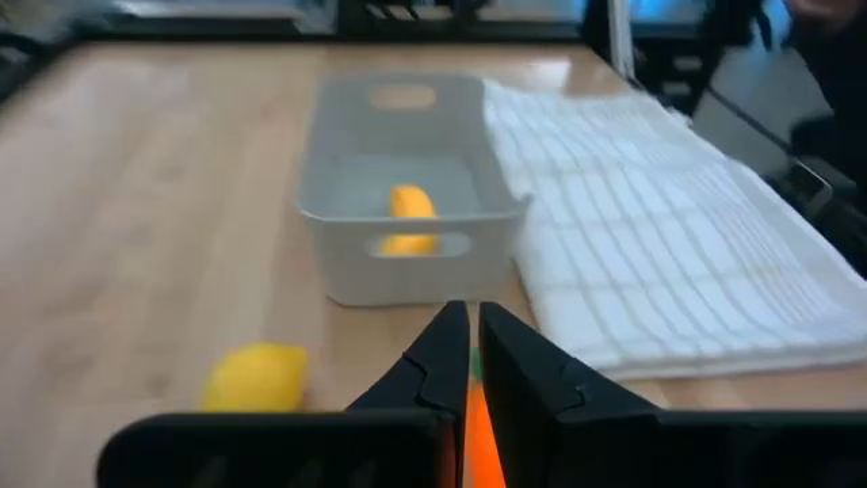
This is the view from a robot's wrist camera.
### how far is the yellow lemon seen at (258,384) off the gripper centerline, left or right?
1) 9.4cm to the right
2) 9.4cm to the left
2

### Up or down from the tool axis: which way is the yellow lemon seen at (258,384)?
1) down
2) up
1

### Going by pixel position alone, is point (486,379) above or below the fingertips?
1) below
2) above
1

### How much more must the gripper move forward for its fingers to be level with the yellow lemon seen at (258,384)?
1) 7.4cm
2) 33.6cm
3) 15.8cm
1

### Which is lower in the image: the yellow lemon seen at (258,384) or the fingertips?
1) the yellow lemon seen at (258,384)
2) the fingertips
1

